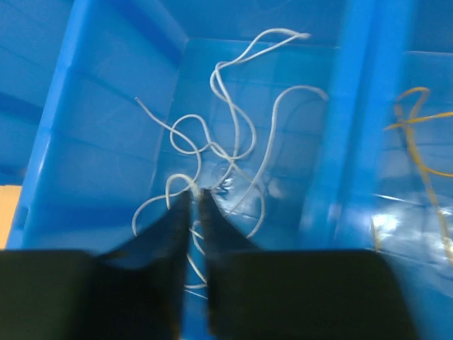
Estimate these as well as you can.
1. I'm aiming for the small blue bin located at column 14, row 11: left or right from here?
left
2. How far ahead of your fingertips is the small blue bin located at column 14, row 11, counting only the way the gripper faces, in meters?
0.17
